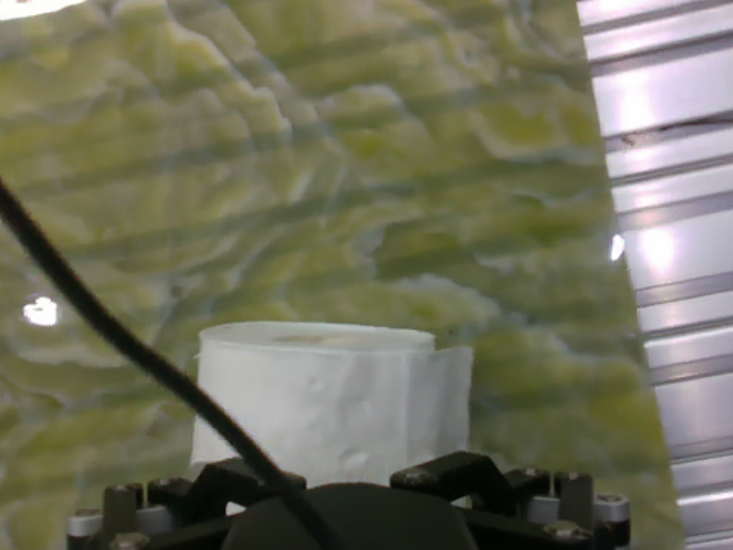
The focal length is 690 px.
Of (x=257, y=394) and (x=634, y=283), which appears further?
(x=634, y=283)

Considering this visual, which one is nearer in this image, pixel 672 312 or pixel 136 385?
pixel 672 312

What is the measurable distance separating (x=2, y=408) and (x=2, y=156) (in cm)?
13.9

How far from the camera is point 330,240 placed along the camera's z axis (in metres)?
0.365

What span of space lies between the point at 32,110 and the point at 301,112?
0.151 meters

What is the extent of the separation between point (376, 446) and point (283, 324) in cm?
10.9

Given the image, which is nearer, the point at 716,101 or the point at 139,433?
the point at 716,101

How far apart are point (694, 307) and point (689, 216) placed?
46mm

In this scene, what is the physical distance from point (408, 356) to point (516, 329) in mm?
94

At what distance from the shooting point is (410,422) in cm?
28.2

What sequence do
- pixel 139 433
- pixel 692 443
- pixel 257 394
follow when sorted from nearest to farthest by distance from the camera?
1. pixel 257 394
2. pixel 692 443
3. pixel 139 433

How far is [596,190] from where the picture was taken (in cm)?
35.3

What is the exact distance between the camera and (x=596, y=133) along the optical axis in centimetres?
35.3

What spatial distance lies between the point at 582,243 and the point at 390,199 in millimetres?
101

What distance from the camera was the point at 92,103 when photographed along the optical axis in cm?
37.9

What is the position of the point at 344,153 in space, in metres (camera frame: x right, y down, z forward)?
(-0.012, -0.064, 0.365)

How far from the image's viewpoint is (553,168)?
35.5cm

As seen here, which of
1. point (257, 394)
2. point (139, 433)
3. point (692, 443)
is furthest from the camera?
point (139, 433)

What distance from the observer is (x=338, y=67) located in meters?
0.366

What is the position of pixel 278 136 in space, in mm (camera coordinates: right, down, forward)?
(-47, -74, 368)

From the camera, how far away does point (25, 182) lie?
38.2 cm

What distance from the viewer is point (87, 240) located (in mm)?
378

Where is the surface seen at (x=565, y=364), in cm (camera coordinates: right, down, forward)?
(10.1, 4.5, 35.3)
